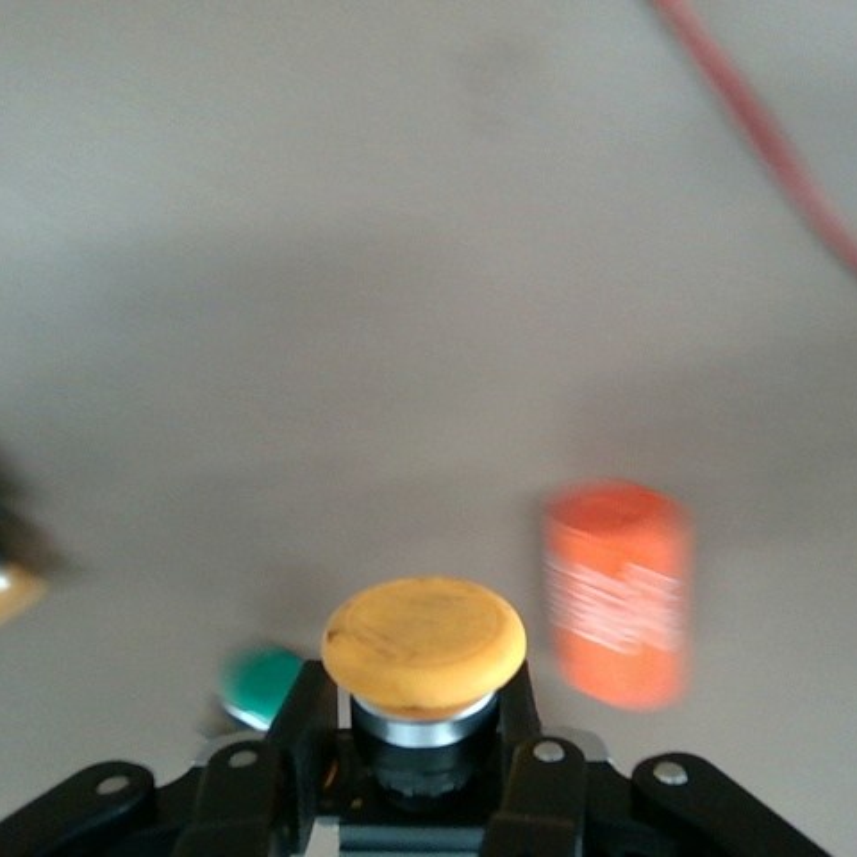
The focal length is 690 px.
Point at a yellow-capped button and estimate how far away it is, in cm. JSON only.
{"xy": [420, 647], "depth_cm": 12.7}
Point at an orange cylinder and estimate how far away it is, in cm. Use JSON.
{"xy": [618, 536], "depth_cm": 25.6}
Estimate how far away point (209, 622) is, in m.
0.318
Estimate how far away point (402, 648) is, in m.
0.127
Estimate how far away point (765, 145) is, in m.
0.242
